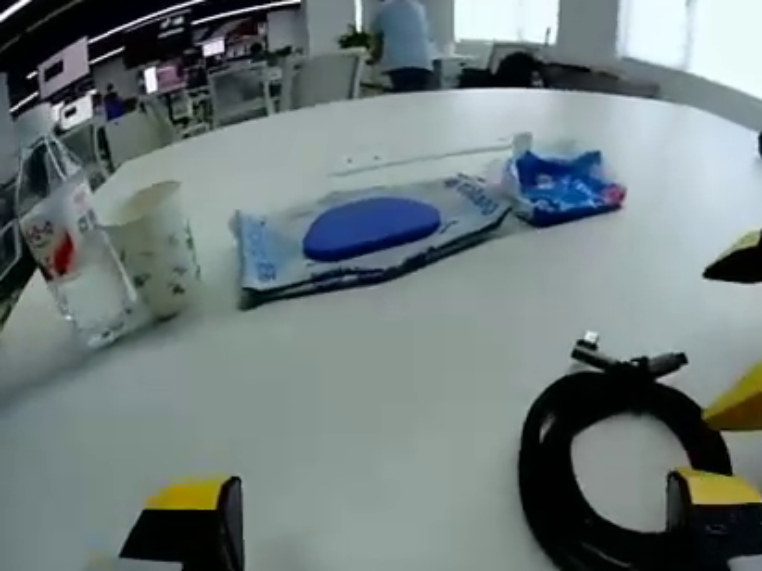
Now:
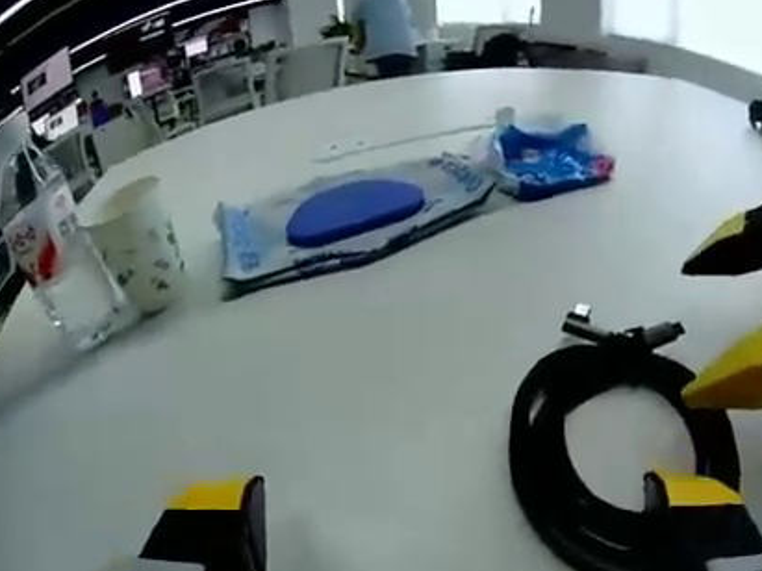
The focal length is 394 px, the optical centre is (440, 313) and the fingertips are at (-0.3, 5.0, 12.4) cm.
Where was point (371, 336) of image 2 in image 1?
[386, 354]
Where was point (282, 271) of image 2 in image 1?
[299, 284]
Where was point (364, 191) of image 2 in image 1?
[381, 208]
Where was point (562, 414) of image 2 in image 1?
[569, 436]
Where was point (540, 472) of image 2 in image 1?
[548, 492]
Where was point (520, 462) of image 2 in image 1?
[528, 482]
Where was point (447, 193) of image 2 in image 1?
[463, 215]
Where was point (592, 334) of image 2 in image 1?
[599, 361]
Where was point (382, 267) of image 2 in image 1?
[398, 285]
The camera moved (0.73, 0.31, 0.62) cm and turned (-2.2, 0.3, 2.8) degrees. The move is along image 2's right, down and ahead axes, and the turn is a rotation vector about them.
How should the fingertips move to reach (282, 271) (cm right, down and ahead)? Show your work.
Same point in image 1: (299, 284)
Lens distortion: too large to triangulate
Depth by eye ≈ 24.0 cm
Right of the camera ≈ -10.3 cm
Down from the camera ≈ -2.8 cm
Offset = (right, down, depth) - fingertips = (-10.3, -2.8, 24.0) - (-0.3, 5.0, 12.4) = (-10.0, -7.8, 11.6) cm
Would closing now pinch that exact spot? no
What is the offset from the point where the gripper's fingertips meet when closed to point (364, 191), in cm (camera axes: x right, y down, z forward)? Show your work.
Same point in image 1: (381, 208)
Lens distortion: small
Without the rotation = (381, 208) rotated by (2.2, -0.3, -2.8) degrees = (373, 195)
Disparity in x = 373 - 364 = 9 px, too small to triangulate
Depth by eye ≈ 30.7 cm
Right of the camera ≈ -6.3 cm
Down from the camera ≈ -10.0 cm
Offset = (right, down, depth) - fingertips = (-6.3, -10.0, 30.7) - (-0.3, 5.0, 12.4) = (-6.0, -15.0, 18.3) cm
Would closing now pinch that exact spot? no
